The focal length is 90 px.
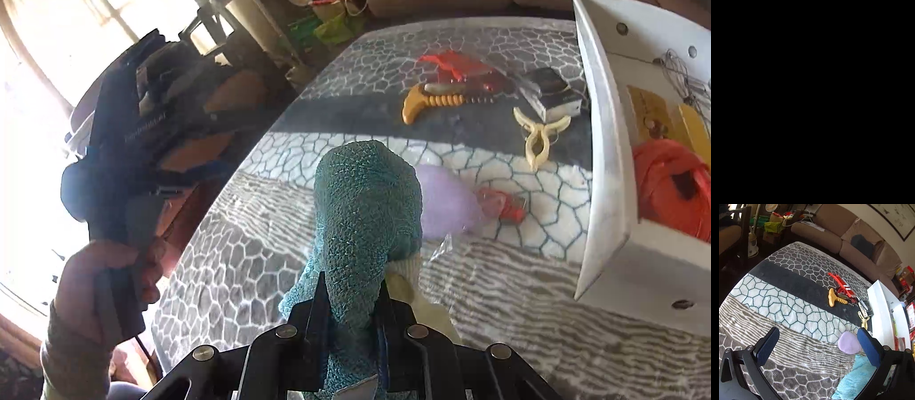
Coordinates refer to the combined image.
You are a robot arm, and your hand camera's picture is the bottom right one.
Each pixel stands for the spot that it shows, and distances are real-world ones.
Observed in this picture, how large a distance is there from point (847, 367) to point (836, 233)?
4.921 feet

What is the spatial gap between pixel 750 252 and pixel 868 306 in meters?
1.153

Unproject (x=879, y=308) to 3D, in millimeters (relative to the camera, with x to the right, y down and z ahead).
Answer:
(276, 28, 345)

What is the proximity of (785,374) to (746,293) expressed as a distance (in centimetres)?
21.4

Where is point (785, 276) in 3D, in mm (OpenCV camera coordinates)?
(-104, -84, 282)

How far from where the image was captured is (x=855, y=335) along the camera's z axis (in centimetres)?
25.6

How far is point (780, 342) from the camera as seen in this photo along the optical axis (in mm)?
180

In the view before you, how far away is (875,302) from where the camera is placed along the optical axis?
15.15 inches

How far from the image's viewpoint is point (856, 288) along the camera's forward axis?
443 mm

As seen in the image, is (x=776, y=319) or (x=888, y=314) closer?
(x=776, y=319)

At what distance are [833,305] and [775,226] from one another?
117.1 cm

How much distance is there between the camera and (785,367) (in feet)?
0.502

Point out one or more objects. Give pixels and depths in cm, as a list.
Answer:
- flat red slotted comb (842, 284): 35.1 cm

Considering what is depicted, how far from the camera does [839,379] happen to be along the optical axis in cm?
17.8

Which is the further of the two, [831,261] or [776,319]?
[831,261]

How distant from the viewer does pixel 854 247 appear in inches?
39.64

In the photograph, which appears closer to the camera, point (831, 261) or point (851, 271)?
point (831, 261)

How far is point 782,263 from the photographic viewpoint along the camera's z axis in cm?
30.5
